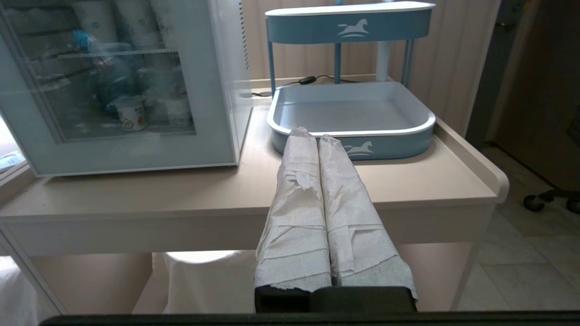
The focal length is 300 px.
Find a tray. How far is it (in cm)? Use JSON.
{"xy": [371, 114], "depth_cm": 75.0}
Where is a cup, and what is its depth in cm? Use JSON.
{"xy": [101, 17], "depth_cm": 57.8}
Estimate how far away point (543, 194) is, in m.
1.63
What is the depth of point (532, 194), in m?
1.76
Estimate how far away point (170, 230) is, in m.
0.49
